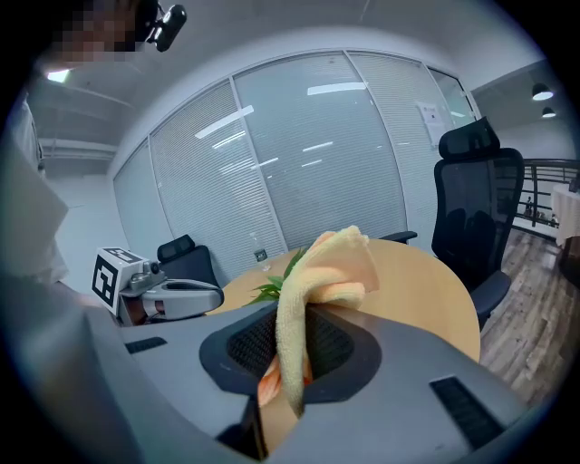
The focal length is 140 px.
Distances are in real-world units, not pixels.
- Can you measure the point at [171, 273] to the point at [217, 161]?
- It comes to 1041 mm.
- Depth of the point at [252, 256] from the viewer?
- I'd estimate 1154 mm.
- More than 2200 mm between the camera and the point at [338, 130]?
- No
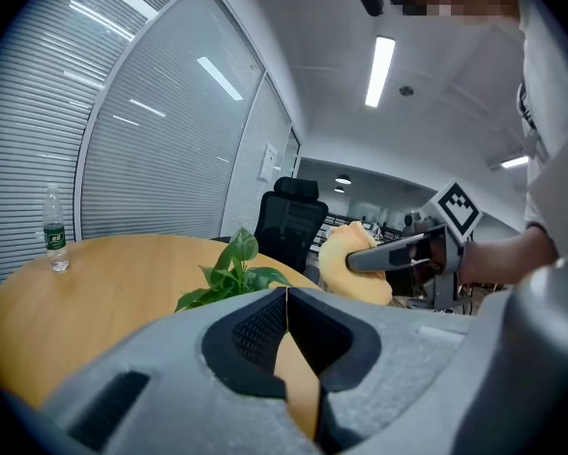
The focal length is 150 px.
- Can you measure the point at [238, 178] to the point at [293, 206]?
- It comes to 729 mm.
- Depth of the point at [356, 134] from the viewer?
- I'd estimate 2709 mm.
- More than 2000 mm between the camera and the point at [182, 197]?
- No
